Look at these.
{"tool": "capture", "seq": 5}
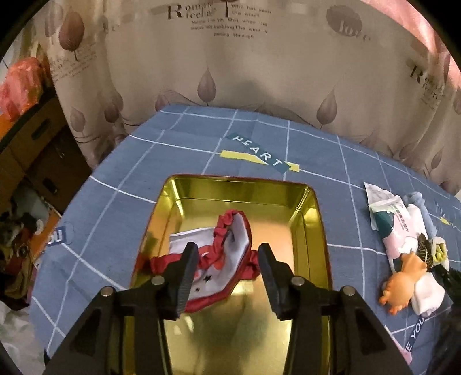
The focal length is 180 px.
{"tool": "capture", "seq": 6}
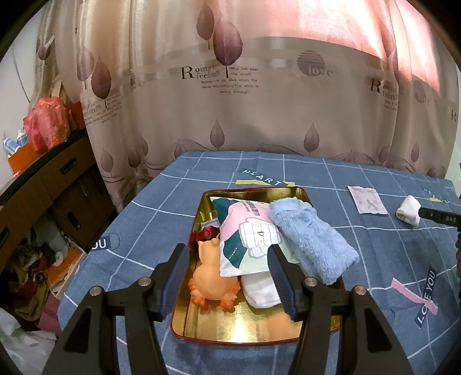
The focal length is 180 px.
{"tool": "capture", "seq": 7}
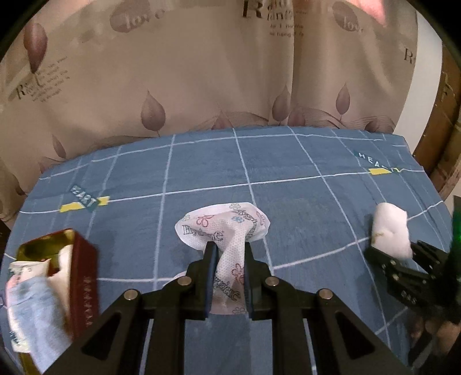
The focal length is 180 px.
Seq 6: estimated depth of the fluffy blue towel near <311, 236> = 16.2 centimeters
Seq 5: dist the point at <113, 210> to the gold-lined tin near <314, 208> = 27.0 centimeters
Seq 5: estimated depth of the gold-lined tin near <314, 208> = 17.9 centimeters
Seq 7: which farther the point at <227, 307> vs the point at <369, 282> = The point at <369, 282>
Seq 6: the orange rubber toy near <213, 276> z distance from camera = 17.4 centimeters
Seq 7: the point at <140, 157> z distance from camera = 30.1 centimeters
